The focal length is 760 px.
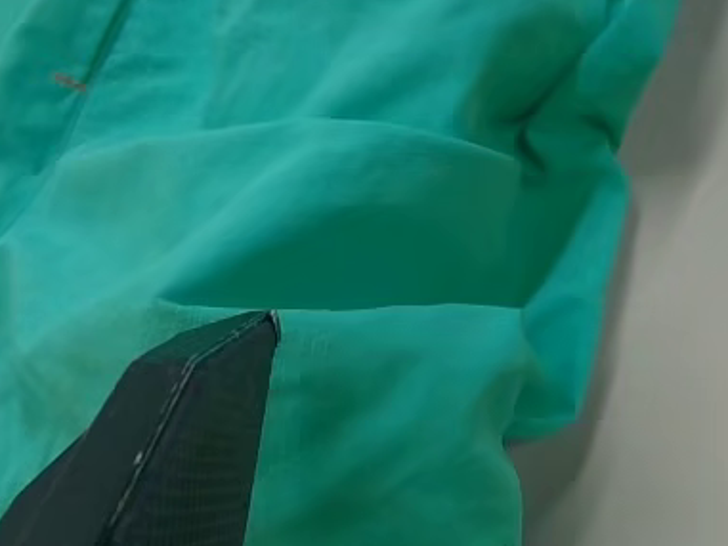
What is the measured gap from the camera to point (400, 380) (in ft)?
0.392

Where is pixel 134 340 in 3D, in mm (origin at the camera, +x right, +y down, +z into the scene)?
(-38, 11, 131)

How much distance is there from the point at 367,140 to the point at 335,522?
0.215ft

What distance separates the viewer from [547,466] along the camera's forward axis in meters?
0.151

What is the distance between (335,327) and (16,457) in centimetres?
9.8

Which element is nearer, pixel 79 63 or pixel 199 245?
pixel 199 245

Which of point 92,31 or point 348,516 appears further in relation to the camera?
point 92,31

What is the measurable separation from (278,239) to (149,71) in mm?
125

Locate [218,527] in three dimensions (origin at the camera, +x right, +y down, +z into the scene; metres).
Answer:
(-0.015, 0.026, 0.081)

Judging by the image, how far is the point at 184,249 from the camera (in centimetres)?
13.8

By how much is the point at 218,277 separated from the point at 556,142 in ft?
0.262

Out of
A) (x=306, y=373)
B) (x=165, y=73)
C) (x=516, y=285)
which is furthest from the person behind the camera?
(x=165, y=73)

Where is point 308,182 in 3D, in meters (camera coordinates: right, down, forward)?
(-0.009, -0.016, 0.135)

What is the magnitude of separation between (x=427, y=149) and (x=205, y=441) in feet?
0.259

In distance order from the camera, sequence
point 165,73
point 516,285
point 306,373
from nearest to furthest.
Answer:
1. point 306,373
2. point 516,285
3. point 165,73

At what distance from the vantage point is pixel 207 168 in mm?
162

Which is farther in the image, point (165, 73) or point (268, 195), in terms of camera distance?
point (165, 73)

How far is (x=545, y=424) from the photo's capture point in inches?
6.18

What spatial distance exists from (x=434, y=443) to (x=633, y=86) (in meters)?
0.104

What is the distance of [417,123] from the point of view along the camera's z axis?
0.150 meters

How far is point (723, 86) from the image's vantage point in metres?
0.179

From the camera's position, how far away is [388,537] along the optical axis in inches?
4.72

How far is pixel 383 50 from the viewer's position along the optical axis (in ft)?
0.517
